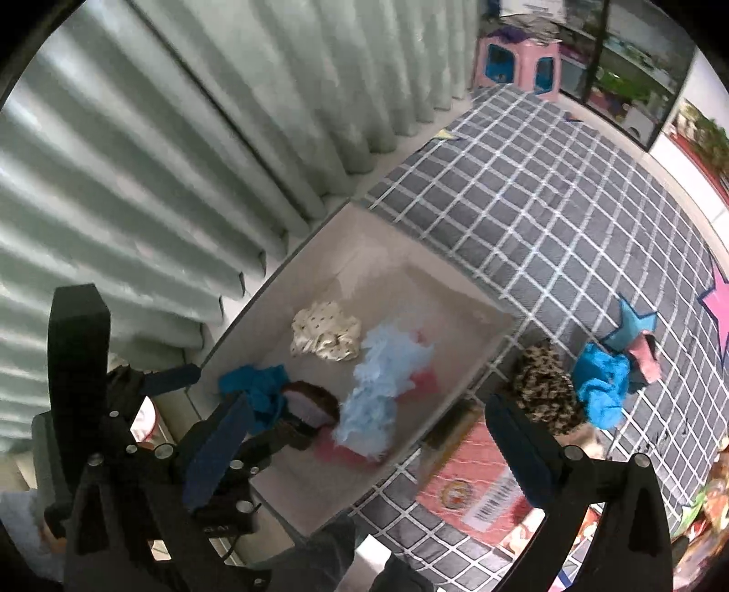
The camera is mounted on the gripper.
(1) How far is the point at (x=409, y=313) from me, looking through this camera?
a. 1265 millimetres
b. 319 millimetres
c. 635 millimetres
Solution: b
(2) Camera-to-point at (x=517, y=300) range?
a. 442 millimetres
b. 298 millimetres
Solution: b
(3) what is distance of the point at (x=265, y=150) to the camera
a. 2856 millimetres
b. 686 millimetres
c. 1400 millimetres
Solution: b
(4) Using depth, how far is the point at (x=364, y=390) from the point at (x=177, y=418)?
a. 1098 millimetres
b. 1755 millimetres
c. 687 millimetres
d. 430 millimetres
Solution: c
